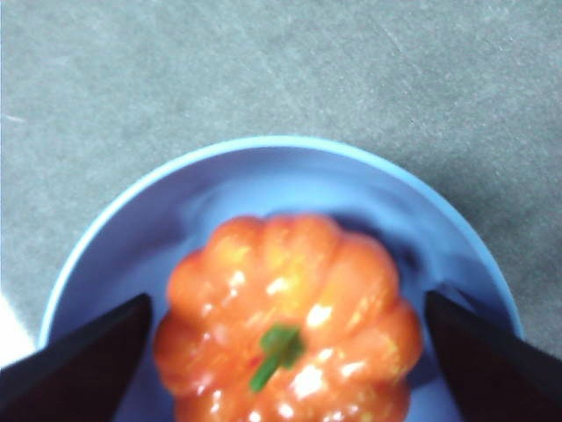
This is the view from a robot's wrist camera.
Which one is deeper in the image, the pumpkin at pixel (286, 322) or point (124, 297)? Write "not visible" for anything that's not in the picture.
point (124, 297)

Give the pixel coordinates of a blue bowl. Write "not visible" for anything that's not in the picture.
(113, 237)

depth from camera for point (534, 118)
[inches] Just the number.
6.4

